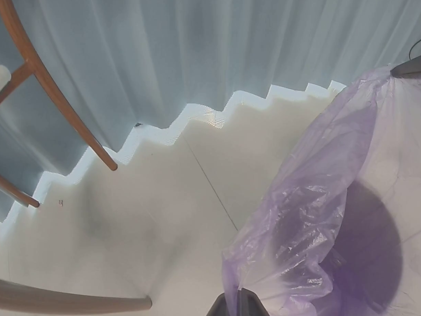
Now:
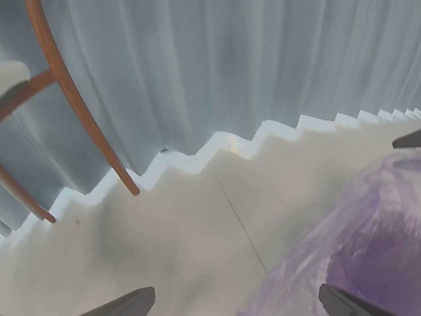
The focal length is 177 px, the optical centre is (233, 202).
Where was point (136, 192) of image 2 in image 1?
[114, 167]
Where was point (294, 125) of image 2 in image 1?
[264, 95]
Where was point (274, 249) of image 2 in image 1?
[244, 210]
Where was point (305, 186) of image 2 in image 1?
[272, 153]
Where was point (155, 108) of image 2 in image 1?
[127, 84]
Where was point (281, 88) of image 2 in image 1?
[251, 59]
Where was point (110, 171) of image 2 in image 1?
[88, 149]
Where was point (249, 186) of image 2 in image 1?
[220, 155]
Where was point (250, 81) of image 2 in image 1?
[218, 55]
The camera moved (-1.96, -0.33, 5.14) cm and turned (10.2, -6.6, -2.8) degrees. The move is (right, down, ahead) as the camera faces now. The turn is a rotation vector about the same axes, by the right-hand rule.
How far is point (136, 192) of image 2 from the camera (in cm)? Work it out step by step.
Match in image 1: (114, 167)
Lens distortion: too large to triangulate
Depth ≈ 54.5 cm
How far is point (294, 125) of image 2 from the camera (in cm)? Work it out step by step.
Match in image 1: (264, 95)
Lens distortion: too large to triangulate
Depth ≈ 66.0 cm
